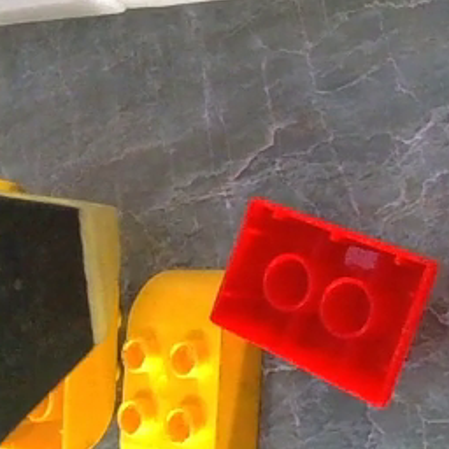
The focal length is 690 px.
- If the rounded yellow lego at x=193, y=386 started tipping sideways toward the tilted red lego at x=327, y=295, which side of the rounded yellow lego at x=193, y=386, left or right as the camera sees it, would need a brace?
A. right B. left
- A
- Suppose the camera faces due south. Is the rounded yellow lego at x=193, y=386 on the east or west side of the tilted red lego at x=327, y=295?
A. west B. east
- B
